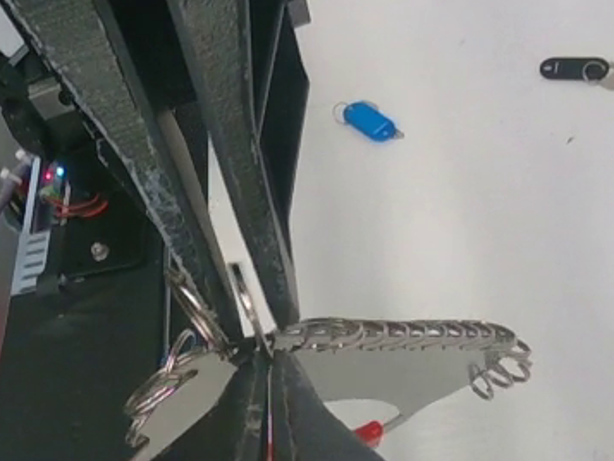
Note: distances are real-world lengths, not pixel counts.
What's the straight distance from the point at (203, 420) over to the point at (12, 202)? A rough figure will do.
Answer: ~536mm
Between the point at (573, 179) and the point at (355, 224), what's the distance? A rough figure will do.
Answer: ~152mm
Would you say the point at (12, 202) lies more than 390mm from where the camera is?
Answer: yes
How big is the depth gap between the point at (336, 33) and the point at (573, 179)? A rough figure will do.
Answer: ~132mm
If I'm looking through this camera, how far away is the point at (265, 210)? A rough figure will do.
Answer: ~137mm
